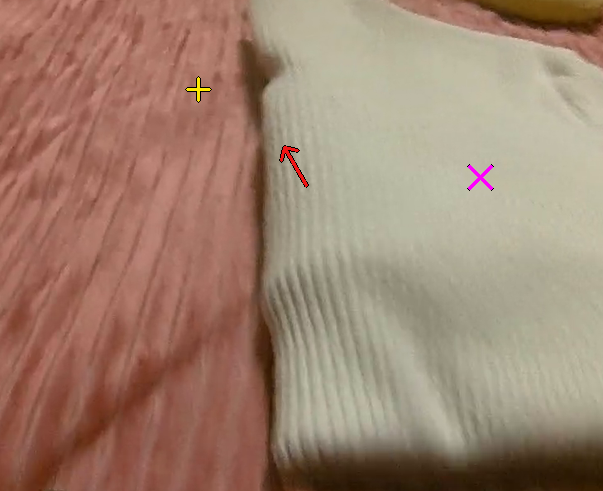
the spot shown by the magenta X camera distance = 22.4 cm
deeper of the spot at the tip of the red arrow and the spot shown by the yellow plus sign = the spot shown by the yellow plus sign
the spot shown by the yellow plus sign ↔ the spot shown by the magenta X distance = 16.8 cm
